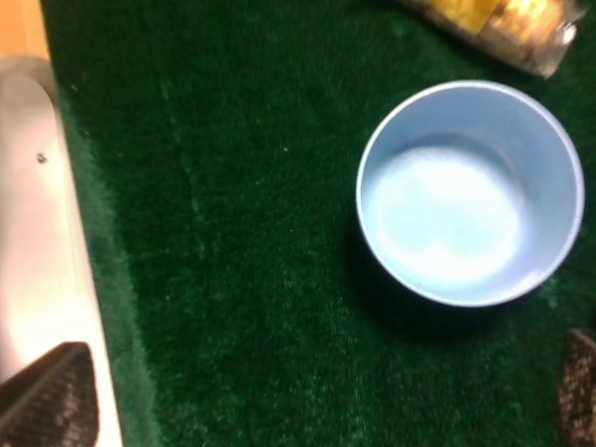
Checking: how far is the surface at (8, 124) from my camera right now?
~21.0 inches.
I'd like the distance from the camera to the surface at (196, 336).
~14.0 inches.
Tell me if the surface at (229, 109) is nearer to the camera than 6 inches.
Nope.
